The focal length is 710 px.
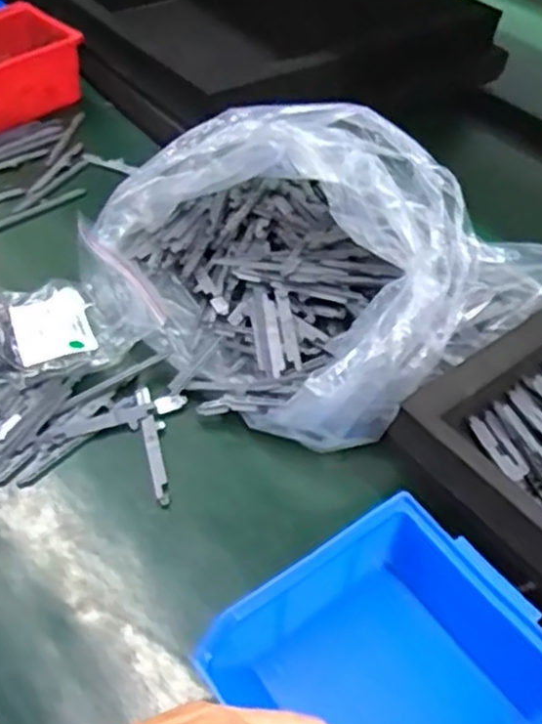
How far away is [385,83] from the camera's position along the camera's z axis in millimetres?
743

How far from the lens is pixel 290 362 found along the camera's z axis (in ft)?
1.596

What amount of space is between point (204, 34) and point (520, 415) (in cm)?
68.0

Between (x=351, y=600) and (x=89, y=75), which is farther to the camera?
(x=89, y=75)

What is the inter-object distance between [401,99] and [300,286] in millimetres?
386

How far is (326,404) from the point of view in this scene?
441mm

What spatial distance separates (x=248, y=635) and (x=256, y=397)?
0.157 metres

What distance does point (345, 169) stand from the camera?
45.9 cm

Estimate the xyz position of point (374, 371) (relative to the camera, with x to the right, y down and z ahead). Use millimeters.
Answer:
(62, 6, 434)

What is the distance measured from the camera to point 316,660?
0.400 m

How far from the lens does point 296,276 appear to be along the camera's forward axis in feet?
1.617

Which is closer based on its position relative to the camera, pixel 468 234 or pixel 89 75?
pixel 468 234

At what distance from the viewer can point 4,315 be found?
494mm

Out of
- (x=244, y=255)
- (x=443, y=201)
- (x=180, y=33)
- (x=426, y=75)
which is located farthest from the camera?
(x=180, y=33)

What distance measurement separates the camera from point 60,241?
663 millimetres

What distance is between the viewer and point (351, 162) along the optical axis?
0.457 metres

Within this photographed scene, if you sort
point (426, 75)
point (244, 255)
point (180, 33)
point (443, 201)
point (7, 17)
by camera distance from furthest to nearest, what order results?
point (180, 33) > point (426, 75) > point (7, 17) > point (244, 255) > point (443, 201)

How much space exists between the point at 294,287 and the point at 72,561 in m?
0.228

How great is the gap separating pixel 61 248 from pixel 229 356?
0.268 m

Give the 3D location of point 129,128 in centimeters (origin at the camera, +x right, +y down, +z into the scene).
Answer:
(-14.1, -23.2, 69.3)

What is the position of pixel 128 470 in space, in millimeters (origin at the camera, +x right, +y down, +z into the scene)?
(-91, 68, 451)

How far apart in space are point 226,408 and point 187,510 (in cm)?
7.0

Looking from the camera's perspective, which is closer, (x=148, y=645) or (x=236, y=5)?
(x=148, y=645)
